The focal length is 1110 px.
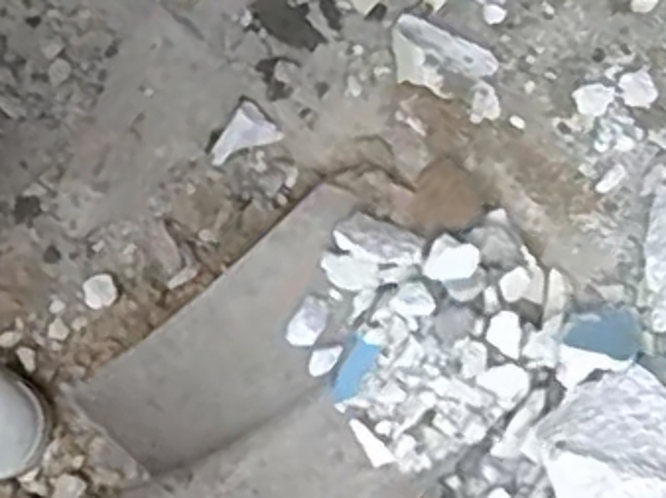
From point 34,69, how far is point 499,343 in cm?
52.6

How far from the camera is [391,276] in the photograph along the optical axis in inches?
34.83

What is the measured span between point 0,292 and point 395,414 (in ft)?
1.169

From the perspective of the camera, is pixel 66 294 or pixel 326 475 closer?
pixel 326 475

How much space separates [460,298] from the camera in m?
0.876

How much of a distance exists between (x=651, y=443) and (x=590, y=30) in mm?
419

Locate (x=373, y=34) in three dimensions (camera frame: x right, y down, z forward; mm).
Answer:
(36, -194, 997)

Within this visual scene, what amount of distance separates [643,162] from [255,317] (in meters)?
0.352

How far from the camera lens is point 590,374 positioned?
2.579ft

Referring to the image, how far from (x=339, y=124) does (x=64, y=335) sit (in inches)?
11.52

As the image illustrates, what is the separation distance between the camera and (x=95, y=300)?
97.7 centimetres

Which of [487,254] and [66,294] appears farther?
[66,294]

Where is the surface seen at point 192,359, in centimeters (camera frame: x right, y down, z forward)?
(-10.7, 8.5, 88.4)

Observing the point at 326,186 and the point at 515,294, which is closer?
the point at 515,294

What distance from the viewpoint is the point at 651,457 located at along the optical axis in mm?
723

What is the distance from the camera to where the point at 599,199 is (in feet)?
3.010

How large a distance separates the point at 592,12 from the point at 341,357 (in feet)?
1.302

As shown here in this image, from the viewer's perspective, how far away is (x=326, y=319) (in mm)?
902

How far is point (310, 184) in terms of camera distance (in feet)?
3.218

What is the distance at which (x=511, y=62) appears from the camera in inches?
38.50

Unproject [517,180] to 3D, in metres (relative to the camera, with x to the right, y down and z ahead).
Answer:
(0.156, -0.058, 0.929)
